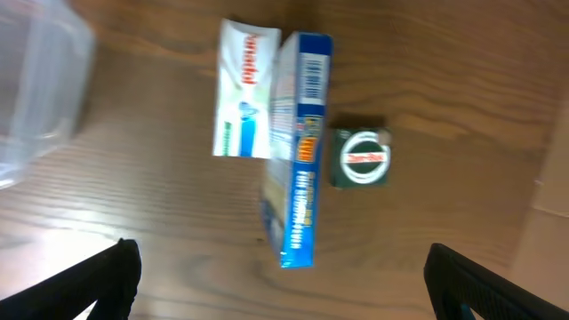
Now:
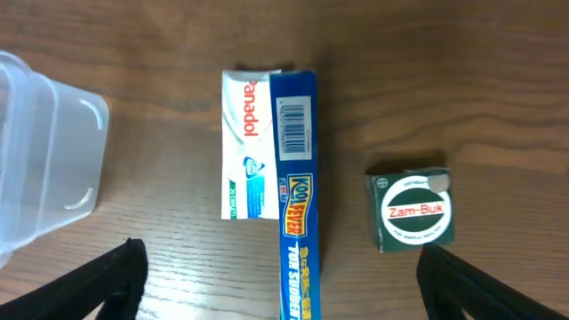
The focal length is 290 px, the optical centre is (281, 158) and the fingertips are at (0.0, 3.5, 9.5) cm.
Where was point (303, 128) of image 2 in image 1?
[320, 80]
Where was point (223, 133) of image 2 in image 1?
[221, 78]
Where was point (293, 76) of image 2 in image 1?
[318, 37]
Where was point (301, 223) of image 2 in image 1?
[312, 153]
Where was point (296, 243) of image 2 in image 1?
[306, 167]
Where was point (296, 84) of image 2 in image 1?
[319, 44]
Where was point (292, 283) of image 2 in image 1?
[297, 198]
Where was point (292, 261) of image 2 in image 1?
[300, 181]
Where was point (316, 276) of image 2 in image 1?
[317, 195]
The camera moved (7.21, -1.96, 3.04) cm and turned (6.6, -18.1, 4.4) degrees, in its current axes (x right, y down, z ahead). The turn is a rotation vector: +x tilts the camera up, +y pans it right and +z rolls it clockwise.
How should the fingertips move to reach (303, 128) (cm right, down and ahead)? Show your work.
In image 1: (320, 80)
Lens distortion: small
Corrected for the turn = (320, 80) rotated by (-6.6, 18.1, -4.4) degrees = (413, 103)
Shift in x = 413 − 303 = 110 px
Pixels from centre = 413 − 281 = 132 px
Depth = (focal length × move right − pixels from centre × move ahead) ÷ shift = (290 × 7.21 − 132 × 3.04) ÷ 110 = (2090.9 − 401.28) ÷ 110 = 1689.62 ÷ 110 = 15.4 cm
Right of the camera = (x − centre x) × depth ÷ focal length = (303 − 281) × 15.4 ÷ 290 = 1.2 cm
Down from the camera = (y − centre y) × depth ÷ focal length = (128 − 158) × 15.4 ÷ 290 = -1.6 cm
From the fingertips = (right, down, depth) − fingertips = (1.2, -1.6, 15.4) − (0.0, 3.5, 9.5) = (1.2, -5.1, 5.9) cm
If I closed now, would that point be between the fingertips? no
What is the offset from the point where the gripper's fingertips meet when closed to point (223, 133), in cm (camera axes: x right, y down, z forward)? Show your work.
In image 1: (221, 78)
Lens distortion: small
Corrected for the turn = (221, 78) rotated by (-6.6, 18.1, -4.4) degrees = (309, 115)
Shift in x = 309 − 223 = 86 px
Pixels from centre = 309 − 281 = 28 px
Depth = (focal length × move right − pixels from centre × move ahead) ÷ shift = (290 × 7.21 − 28 × 3.04) ÷ 86 = (2090.9 − 85.12) ÷ 86 = 2005.78 ÷ 86 = 23.3 cm
Right of the camera = (x − centre x) × depth ÷ focal length = (223 − 281) × 23.3 ÷ 290 = -4.7 cm
Down from the camera = (y − centre y) × depth ÷ focal length = (133 − 158) × 23.3 ÷ 290 = -2.0 cm
From the fingertips = (right, down, depth) − fingertips = (-4.7, -2.0, 23.3) − (0.0, 3.5, 9.5) = (-4.7, -5.5, 13.8) cm
If I closed now, would that point be between the fingertips? no
